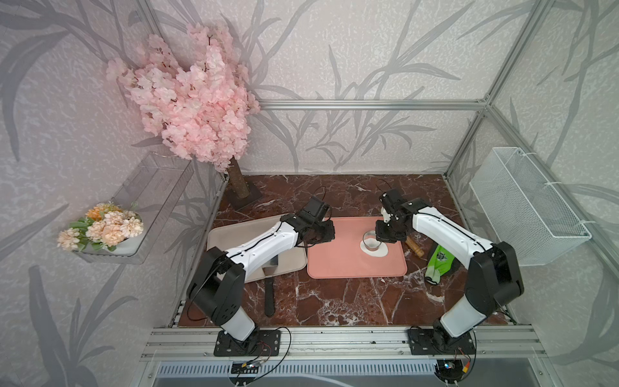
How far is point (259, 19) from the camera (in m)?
0.76
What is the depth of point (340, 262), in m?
0.91
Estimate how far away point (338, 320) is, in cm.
79.7
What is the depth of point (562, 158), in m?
0.68
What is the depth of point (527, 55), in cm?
78.8
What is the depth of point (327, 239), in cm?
77.1
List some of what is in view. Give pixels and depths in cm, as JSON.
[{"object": "white wire mesh basket", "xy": [539, 228], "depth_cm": 60.9}, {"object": "pink cherry blossom tree", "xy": [203, 109], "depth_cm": 70.0}, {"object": "aluminium base rail", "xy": [163, 343], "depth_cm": 76.6}, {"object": "peach flower bouquet", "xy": [107, 226], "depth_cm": 50.3}]
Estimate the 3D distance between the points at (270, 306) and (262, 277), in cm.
10.5
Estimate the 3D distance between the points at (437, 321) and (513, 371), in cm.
30.6
